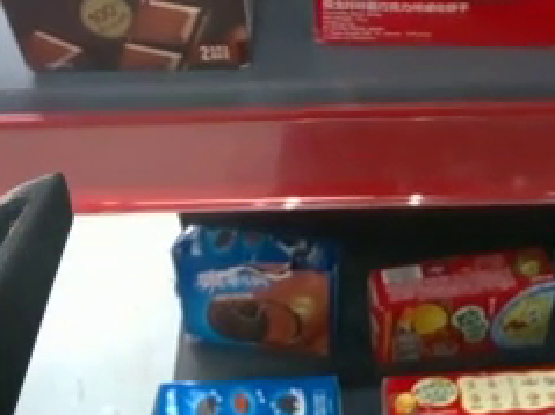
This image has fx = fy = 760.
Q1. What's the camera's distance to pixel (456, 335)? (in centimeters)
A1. About 61.5 cm.

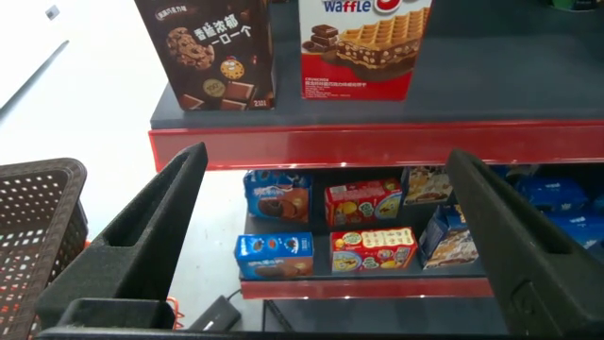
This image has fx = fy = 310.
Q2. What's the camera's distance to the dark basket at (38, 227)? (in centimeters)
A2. About 35.3 cm.

